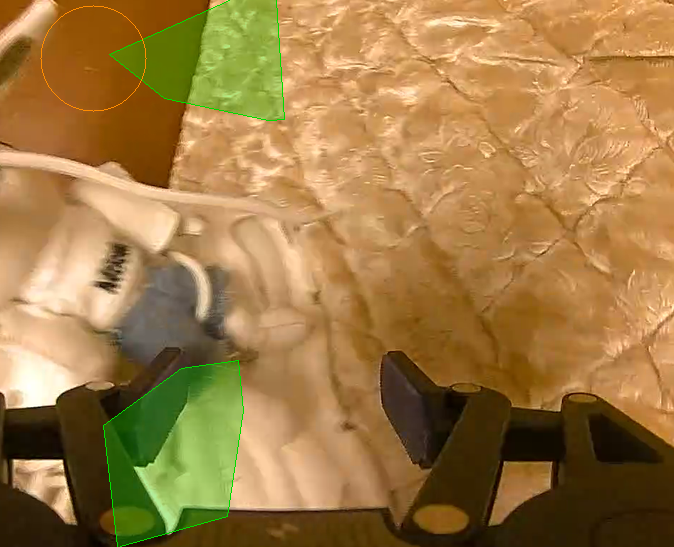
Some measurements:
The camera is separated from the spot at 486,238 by 19.8 cm.
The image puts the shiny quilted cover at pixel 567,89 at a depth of 17.6 cm.
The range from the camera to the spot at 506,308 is 18.8 cm.
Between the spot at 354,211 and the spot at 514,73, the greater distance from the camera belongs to the spot at 354,211.
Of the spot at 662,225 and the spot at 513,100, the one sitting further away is the spot at 513,100.
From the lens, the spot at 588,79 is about 16.9 cm away.
